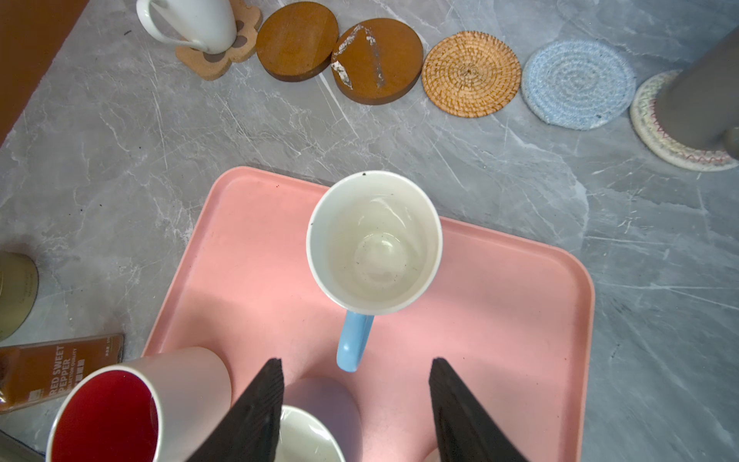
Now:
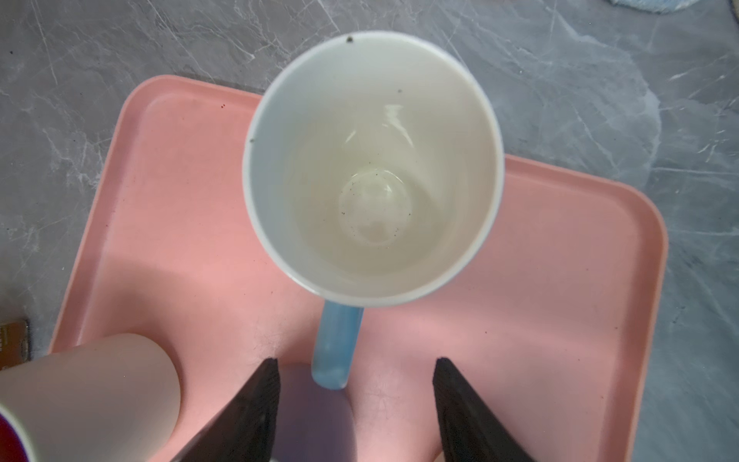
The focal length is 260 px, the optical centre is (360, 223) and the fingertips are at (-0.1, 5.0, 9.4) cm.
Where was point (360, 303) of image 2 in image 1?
[366, 312]
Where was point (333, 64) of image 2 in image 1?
[354, 184]
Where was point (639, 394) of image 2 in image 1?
[582, 412]
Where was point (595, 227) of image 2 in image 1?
[543, 279]
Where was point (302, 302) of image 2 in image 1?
[325, 327]
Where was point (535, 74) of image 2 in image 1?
[495, 169]
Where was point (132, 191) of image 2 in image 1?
[210, 242]
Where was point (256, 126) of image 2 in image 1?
[314, 215]
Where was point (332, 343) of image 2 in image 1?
[349, 343]
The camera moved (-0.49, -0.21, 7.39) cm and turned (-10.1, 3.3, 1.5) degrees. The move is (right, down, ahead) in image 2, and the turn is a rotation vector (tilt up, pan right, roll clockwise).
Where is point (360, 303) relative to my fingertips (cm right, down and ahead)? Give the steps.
Match in image 1: (366, 312)
Lens distortion: small, but non-square pixels can throw off triangulation
Depth by eye: about 7.8 cm
Right of the camera: about 0.0 cm
Down from the camera: about 2.2 cm
From the fingertips = (right, down, depth) - fingertips = (0.0, 2.2, 7.8) - (-0.1, 5.0, 9.4) = (0.1, -2.8, -1.6) cm
Would closing now pinch that exact spot? no
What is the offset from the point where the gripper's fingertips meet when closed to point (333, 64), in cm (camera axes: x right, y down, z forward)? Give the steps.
Match in image 1: (354, 184)
Lens distortion: small, but non-square pixels can throw off triangulation
Depth by eye: about 9.0 cm
Right of the camera: about -1.0 cm
Down from the camera: about -5.2 cm
From the fingertips = (right, down, depth) - fingertips = (-1.0, -5.2, 9.0) - (-0.1, 5.0, 9.4) = (-0.9, -10.2, -0.4) cm
Would closing now pinch that exact spot? no
